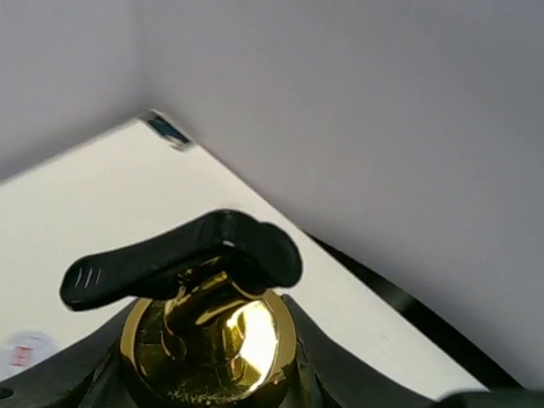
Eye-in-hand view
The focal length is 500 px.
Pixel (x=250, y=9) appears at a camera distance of 25.2 inches.
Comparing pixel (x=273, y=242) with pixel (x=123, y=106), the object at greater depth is pixel (x=123, y=106).
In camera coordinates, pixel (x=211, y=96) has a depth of 31.0 inches.
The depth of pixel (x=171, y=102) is 34.4 inches.
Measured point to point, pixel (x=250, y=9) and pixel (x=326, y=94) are 5.7 inches apart.
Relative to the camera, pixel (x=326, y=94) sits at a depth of 24.5 inches.
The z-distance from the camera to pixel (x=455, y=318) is 25.8 inches.
